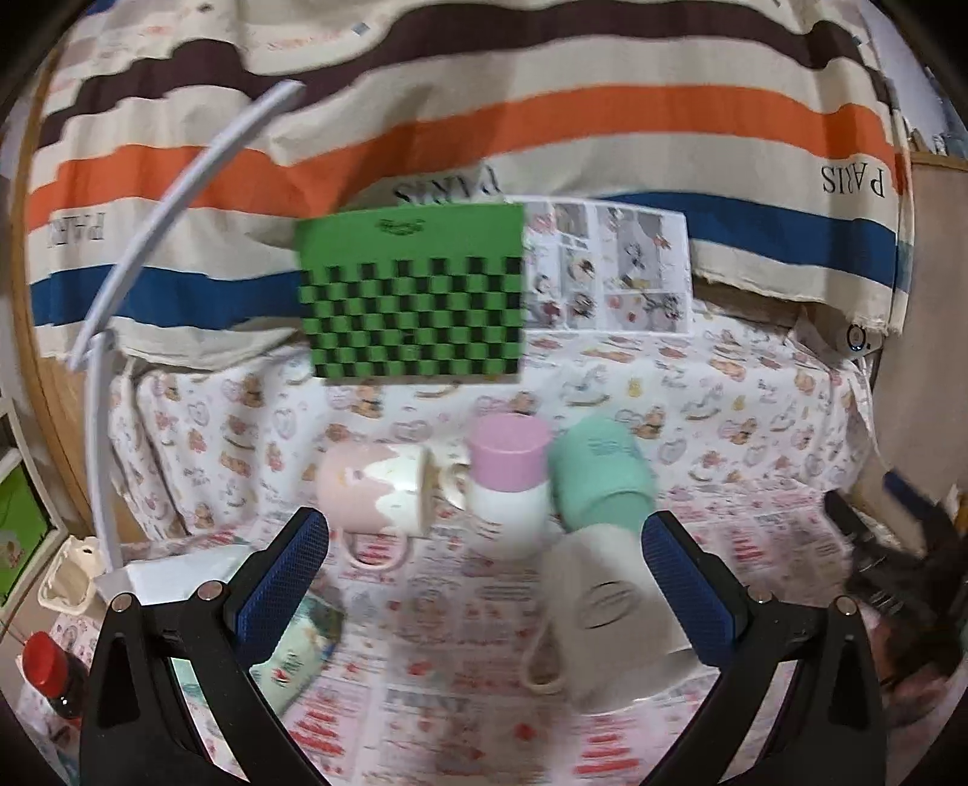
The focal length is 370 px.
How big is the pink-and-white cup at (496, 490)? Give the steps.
Physical span ≈ 12.3 cm
Endpoints: (496, 413), (496, 558)
Span in the image = 558 − 413 = 145 px
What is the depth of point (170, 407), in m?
0.328
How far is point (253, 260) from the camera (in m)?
0.298
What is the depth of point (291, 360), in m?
0.322
